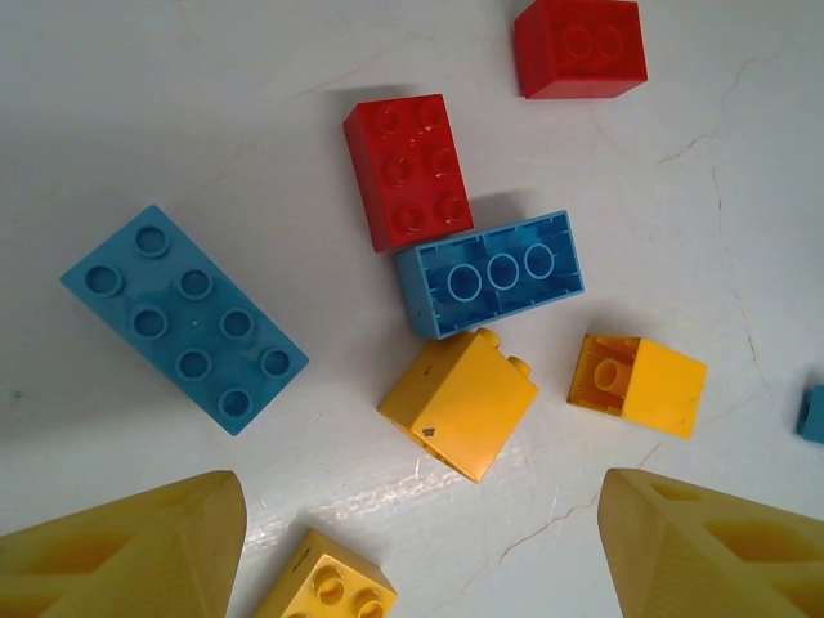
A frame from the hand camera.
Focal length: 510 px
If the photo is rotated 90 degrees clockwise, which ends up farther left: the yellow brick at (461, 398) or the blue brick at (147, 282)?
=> The yellow brick.
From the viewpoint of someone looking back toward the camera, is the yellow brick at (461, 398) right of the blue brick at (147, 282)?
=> No.
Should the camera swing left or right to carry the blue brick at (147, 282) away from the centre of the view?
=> Right.
